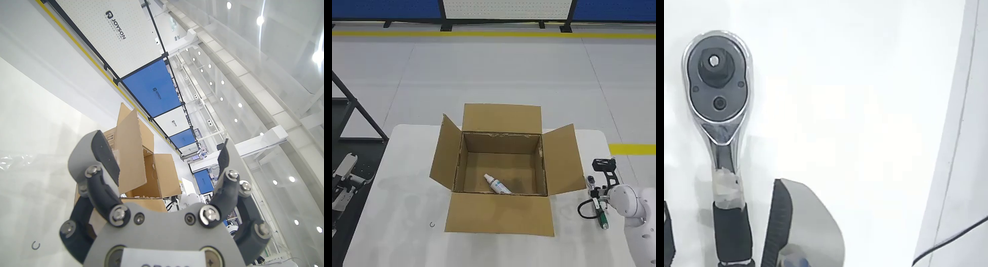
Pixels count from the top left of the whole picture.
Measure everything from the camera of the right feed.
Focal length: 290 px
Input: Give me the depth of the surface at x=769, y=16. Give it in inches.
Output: About 5.9 in
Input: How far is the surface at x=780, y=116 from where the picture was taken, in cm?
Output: About 15.8 cm
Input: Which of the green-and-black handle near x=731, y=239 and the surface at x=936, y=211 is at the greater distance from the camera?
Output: The surface at x=936, y=211
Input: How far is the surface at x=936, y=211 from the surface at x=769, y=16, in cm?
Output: About 87.3 cm
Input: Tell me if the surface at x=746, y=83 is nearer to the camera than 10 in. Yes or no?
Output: Yes
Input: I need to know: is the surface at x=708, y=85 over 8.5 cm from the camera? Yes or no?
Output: Yes
